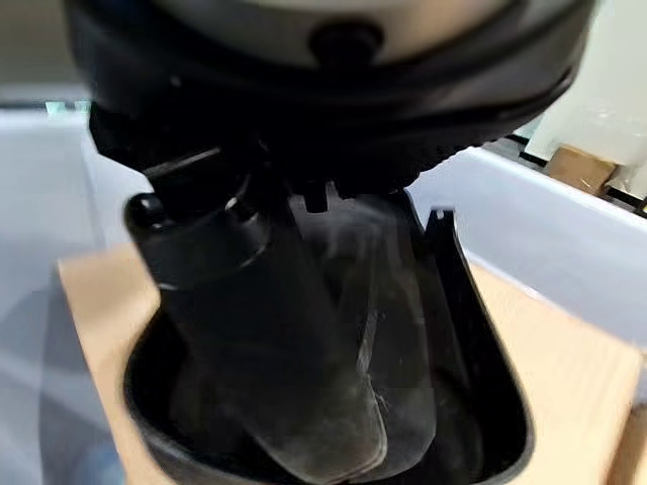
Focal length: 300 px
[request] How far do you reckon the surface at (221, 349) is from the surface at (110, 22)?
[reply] 5.7 cm
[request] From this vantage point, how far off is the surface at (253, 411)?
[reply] 7.3 cm
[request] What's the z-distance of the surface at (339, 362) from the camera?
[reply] 7.2 cm
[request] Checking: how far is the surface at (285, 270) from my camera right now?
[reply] 6.0 cm
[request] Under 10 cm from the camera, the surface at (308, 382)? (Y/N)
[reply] Y
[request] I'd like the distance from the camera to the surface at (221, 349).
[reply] 6.3 cm
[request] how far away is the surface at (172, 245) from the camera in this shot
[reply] 5.3 cm
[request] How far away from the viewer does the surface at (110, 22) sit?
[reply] 4.1 cm
